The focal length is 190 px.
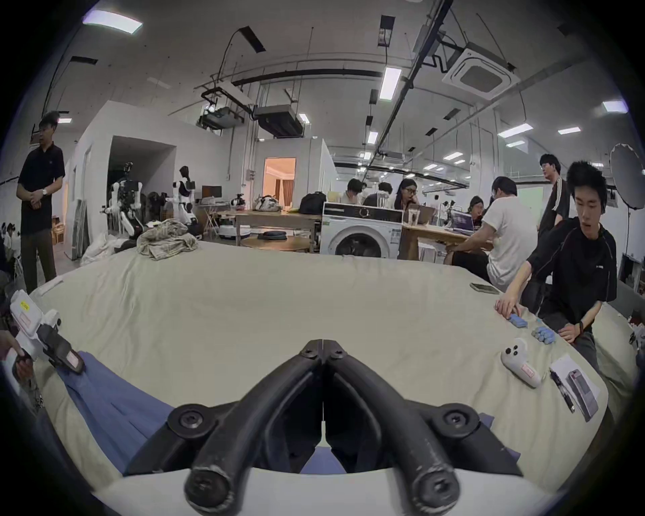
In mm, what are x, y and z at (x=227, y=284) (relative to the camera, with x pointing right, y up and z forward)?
(-291, -81, 538)

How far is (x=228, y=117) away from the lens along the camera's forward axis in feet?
13.548

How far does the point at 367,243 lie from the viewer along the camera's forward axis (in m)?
1.385

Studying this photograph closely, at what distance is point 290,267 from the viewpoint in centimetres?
75.4

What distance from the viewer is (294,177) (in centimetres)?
597.1

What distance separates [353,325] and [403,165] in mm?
8933

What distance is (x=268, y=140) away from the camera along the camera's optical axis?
18.701 ft

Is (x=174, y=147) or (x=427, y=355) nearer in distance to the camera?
(x=427, y=355)

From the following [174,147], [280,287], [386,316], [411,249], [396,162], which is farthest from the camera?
[396,162]

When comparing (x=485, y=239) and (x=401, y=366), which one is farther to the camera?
(x=485, y=239)

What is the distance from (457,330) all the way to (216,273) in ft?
2.496

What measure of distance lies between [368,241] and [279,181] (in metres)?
6.133

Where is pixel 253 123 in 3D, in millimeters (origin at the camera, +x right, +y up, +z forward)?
(-2333, 4583, 5177)

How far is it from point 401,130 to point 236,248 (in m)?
9.036

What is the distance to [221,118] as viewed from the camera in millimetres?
4029

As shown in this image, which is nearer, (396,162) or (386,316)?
(386,316)

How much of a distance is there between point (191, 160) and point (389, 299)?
19.180 feet

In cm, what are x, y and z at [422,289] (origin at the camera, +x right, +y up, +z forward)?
(35.5, -11.2, 61.7)

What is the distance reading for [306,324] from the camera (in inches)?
15.62

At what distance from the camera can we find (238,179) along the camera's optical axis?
5428 millimetres

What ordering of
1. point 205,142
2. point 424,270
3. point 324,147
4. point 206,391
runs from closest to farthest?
point 206,391 < point 424,270 < point 205,142 < point 324,147

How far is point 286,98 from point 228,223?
5726 mm

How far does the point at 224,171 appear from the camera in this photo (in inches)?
210.84
